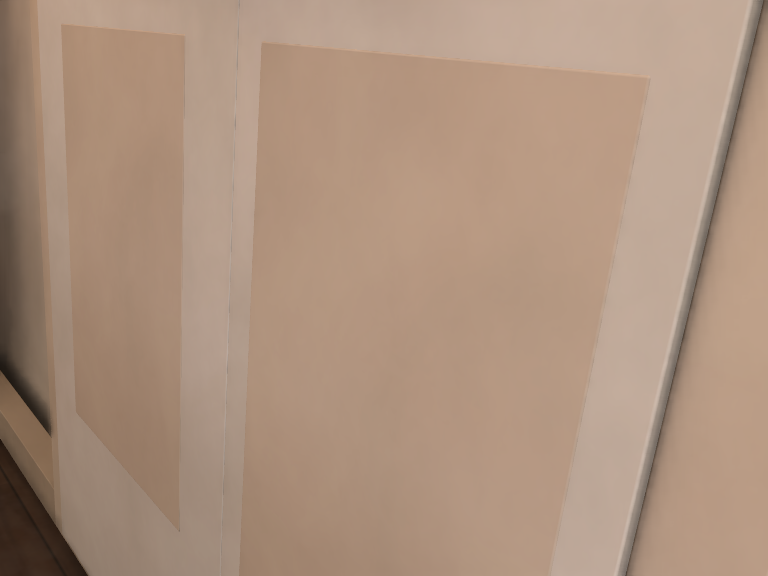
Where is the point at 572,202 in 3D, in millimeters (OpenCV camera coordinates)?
(104, -47, 395)

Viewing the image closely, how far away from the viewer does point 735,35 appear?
32.1cm

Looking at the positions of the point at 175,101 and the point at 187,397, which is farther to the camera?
the point at 187,397

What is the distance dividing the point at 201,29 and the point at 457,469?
1.545ft

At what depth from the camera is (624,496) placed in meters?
0.40

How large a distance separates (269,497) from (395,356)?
25.8 centimetres

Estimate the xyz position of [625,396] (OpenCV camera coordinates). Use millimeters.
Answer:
(131, 59, 387)

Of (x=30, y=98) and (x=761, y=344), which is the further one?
(x=30, y=98)

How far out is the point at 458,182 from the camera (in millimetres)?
456

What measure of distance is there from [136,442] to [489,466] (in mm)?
626

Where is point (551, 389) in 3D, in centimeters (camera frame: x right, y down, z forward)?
(9.9, 6.0, 42.3)

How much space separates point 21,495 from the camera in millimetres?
1426

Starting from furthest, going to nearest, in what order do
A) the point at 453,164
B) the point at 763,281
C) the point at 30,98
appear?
the point at 30,98 → the point at 453,164 → the point at 763,281

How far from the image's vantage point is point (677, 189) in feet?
1.15

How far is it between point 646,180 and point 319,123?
0.912 ft

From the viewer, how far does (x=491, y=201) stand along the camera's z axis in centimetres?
43.8

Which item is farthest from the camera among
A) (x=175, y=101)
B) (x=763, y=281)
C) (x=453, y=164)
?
(x=175, y=101)

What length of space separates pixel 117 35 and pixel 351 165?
448 mm

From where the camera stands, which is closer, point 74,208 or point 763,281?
point 763,281

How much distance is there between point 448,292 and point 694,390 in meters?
0.17

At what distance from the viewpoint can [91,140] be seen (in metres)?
0.92

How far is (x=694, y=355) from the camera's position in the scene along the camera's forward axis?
14.38 inches

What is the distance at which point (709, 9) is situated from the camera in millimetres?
328
